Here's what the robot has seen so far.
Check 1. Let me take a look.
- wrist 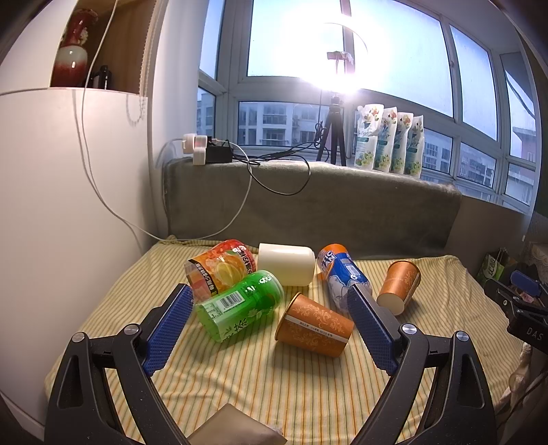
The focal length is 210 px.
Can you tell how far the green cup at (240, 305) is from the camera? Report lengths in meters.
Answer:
0.250 metres
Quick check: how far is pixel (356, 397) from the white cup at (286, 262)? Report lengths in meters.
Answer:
0.233 metres
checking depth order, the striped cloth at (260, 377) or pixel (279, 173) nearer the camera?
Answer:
the striped cloth at (260, 377)
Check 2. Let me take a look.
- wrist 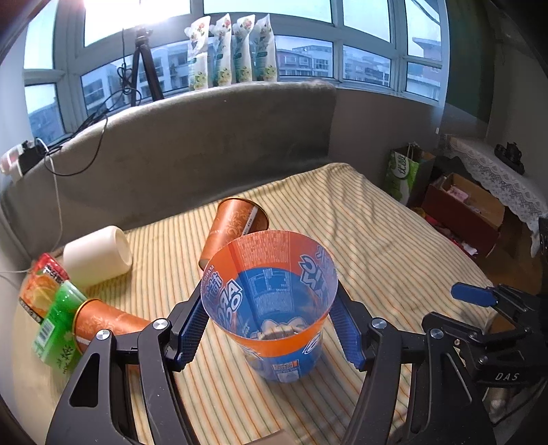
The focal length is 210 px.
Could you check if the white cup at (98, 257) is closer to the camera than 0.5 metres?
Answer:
yes
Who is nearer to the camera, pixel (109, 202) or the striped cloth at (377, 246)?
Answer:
the striped cloth at (377, 246)
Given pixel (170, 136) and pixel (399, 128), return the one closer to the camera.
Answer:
pixel (170, 136)
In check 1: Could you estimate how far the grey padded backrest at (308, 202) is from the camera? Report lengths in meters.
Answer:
0.470 metres
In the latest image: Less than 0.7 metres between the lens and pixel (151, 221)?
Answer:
yes
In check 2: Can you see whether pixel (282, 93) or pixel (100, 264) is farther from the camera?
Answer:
pixel (282, 93)
